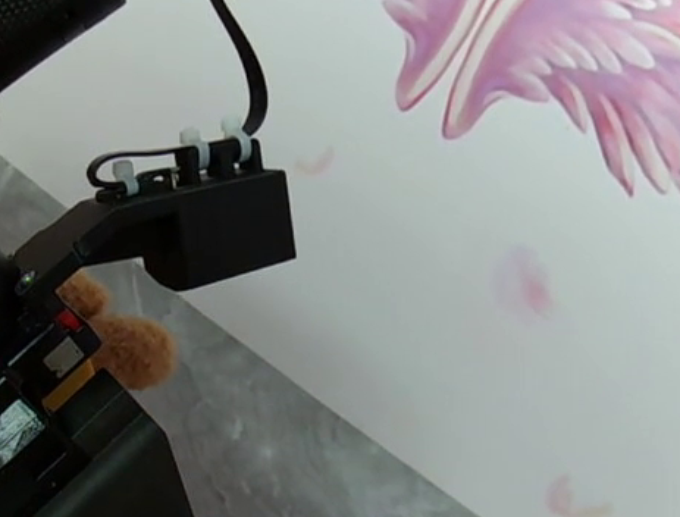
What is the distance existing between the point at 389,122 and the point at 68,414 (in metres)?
0.38

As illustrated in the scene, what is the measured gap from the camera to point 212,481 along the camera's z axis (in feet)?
1.41

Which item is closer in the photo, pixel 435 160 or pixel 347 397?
pixel 435 160

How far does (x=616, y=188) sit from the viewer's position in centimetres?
42.8

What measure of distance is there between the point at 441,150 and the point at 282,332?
218 mm

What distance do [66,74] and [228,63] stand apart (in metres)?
0.20

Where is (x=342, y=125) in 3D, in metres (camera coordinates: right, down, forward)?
(0.004, -0.106, 0.493)

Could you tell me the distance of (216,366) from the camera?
53.5 cm

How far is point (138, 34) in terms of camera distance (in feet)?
1.76

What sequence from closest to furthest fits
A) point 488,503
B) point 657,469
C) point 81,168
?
1. point 657,469
2. point 488,503
3. point 81,168

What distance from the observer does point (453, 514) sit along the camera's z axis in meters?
0.52

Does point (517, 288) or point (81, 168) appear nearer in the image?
point (517, 288)

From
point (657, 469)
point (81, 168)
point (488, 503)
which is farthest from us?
point (81, 168)

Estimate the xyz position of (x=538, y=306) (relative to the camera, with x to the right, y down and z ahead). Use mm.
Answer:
(157, 35, 472)

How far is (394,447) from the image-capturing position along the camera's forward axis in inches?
21.61

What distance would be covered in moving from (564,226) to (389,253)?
0.14 metres

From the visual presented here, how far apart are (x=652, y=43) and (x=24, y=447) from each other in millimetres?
451

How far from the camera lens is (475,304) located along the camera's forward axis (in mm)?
491

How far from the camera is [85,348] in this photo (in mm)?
159

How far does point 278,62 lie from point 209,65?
2.63 inches

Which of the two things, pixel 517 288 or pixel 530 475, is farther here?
pixel 530 475

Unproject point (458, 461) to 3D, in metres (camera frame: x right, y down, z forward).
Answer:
(0.110, 0.179, 0.529)

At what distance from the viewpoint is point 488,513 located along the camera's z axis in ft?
1.74
